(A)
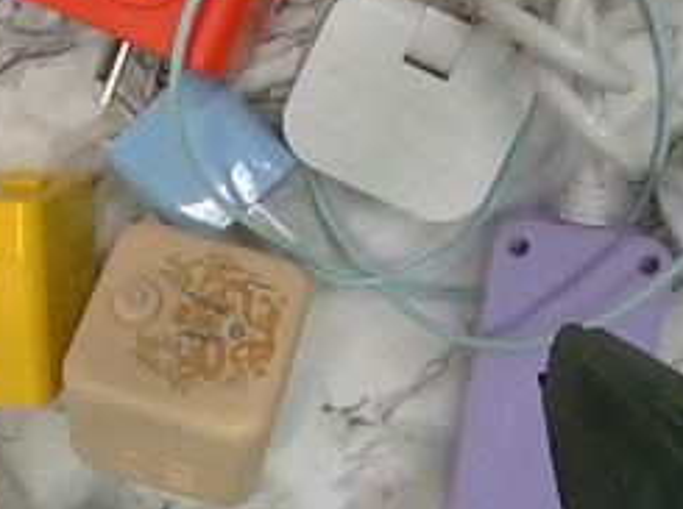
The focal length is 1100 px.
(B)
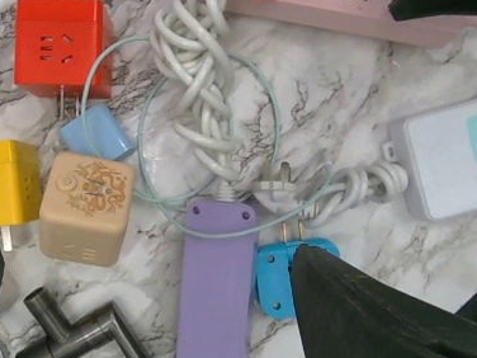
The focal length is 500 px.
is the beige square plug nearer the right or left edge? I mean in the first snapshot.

Left

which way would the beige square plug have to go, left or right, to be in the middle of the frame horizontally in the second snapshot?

Right

